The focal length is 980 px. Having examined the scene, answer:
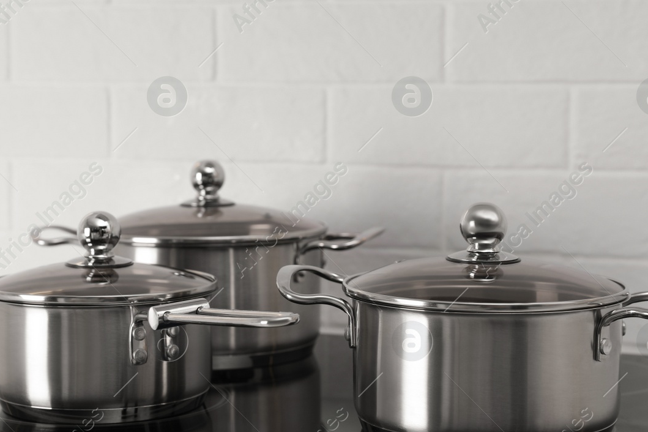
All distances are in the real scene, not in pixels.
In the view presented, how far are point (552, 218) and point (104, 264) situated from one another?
61cm

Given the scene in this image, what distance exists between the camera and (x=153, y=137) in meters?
1.40

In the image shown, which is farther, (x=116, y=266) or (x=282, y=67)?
(x=282, y=67)

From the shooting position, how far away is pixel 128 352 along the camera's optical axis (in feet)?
2.74

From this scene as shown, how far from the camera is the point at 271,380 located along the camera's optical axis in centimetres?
104

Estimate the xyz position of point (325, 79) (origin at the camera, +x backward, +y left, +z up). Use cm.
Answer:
(-132, 0, 18)

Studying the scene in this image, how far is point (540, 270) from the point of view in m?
0.81

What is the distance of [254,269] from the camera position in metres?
1.05

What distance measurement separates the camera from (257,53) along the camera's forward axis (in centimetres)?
135

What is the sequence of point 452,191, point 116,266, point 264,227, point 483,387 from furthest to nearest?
1. point 452,191
2. point 264,227
3. point 116,266
4. point 483,387

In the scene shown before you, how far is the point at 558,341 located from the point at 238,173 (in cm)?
70

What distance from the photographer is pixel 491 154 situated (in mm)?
1267

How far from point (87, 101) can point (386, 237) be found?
48cm

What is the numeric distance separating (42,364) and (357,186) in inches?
23.2

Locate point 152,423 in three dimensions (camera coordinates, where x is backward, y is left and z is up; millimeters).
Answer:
(-865, 153, -184)

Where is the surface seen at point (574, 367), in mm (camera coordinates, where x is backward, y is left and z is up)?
(-768, -194, -118)

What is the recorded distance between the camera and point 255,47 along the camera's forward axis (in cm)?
135

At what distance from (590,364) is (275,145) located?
2.20 ft

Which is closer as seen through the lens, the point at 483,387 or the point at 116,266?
the point at 483,387

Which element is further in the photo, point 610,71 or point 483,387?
point 610,71

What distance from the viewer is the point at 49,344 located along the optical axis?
2.73 ft

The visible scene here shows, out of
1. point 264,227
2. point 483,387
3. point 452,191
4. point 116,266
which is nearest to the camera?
point 483,387

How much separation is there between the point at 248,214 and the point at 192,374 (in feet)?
0.85
